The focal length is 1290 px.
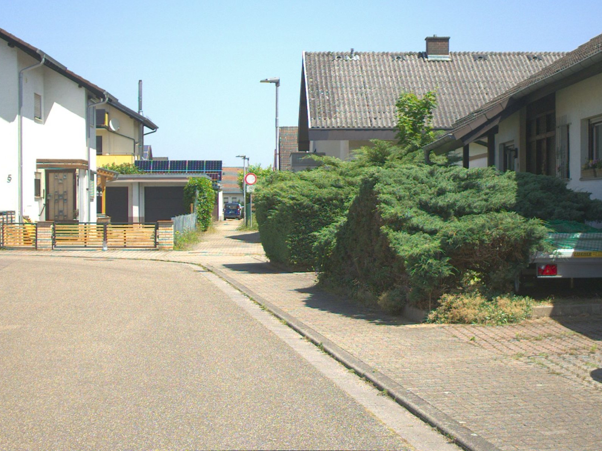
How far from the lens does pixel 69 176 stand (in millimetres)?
47914

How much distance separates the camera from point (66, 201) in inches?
1887

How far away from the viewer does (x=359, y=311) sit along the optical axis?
1791cm

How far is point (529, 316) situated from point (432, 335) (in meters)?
1.47

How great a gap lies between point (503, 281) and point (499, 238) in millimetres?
631

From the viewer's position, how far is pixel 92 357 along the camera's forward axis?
1260cm

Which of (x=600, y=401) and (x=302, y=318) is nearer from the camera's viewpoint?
(x=600, y=401)

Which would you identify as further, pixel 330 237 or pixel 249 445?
pixel 330 237

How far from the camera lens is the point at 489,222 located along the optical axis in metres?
17.7

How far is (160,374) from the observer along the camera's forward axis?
11523mm

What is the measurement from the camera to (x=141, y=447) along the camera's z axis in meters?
8.10

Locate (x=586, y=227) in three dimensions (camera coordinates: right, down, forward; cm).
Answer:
(387, 3, 1753)

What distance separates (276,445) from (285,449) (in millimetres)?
89

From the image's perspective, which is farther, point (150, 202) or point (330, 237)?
point (150, 202)

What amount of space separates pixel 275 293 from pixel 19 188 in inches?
903

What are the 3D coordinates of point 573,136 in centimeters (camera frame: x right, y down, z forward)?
(485, -157, 2296)

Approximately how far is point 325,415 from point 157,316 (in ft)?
26.6

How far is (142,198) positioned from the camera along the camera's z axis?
210 ft

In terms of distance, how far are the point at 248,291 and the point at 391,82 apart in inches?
1027

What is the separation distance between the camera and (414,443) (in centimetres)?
851

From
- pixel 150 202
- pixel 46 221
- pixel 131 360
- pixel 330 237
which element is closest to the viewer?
pixel 131 360

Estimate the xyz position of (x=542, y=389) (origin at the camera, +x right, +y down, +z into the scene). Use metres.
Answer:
(1.95, 1.32, 10.44)

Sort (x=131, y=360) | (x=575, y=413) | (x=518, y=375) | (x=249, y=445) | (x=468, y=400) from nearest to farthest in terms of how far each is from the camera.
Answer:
1. (x=249, y=445)
2. (x=575, y=413)
3. (x=468, y=400)
4. (x=518, y=375)
5. (x=131, y=360)
